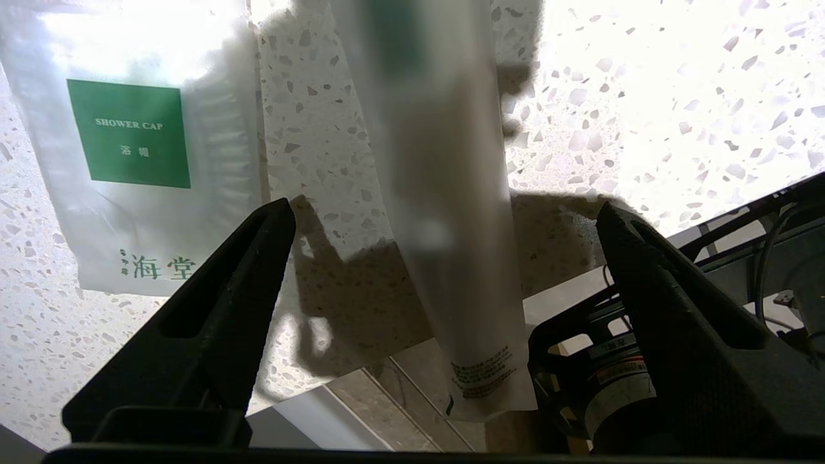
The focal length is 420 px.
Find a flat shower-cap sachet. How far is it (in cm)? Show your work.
Location: (128, 142)
Opposite edges: (34, 149), (257, 143)
Size in pixels = √((257 - 34)² + (149 - 143)²) = 223 px
Actual size ≈ 6.6 cm
Depth = focal length · actual size / size in pixels = 420 · 6.6 / 223 = 12.4 cm
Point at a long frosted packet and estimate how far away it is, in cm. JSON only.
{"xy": [445, 193], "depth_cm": 12.1}
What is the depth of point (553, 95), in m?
0.114
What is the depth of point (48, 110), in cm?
11.8
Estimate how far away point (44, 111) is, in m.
0.118
